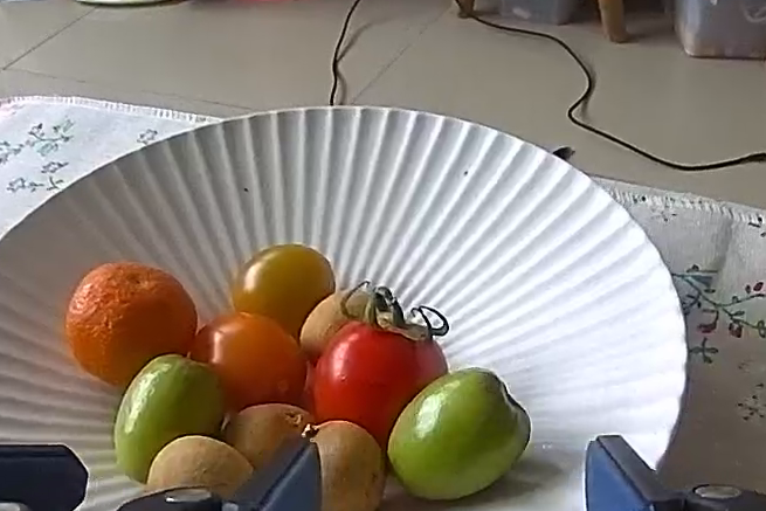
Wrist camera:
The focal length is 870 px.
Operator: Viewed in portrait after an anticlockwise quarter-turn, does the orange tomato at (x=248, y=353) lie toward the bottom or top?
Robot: bottom
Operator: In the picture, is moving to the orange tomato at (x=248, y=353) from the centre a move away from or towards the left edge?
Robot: towards
